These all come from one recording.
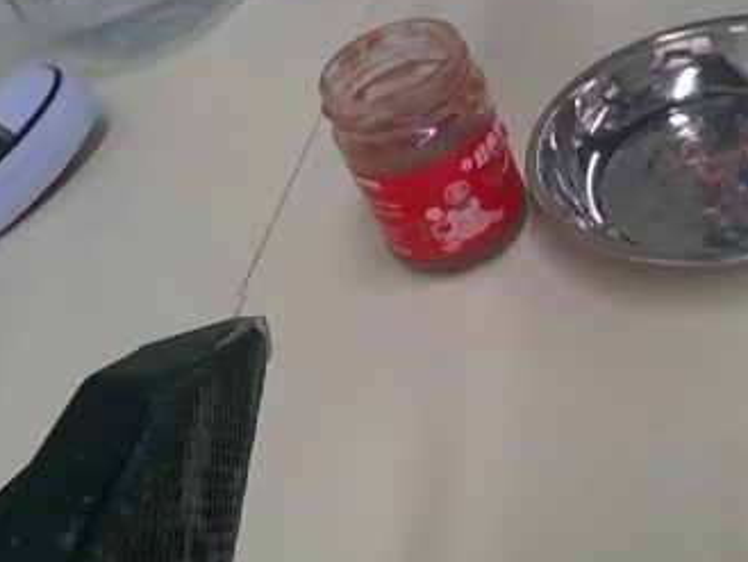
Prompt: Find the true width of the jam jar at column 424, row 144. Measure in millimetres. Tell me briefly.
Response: Edge to edge, the jam jar at column 424, row 144 spans 53mm.

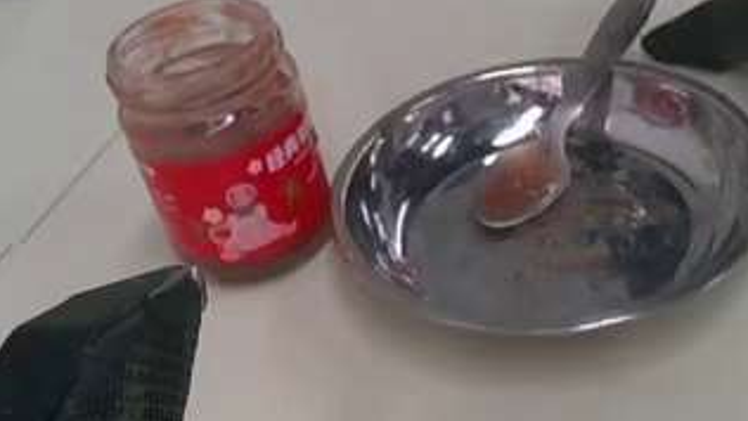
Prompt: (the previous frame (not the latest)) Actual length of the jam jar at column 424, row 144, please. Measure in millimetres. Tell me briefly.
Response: The length of the jam jar at column 424, row 144 is about 91mm.

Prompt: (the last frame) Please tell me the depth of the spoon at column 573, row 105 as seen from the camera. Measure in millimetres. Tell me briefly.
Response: Measured from the camera, the spoon at column 573, row 105 is 334mm away.

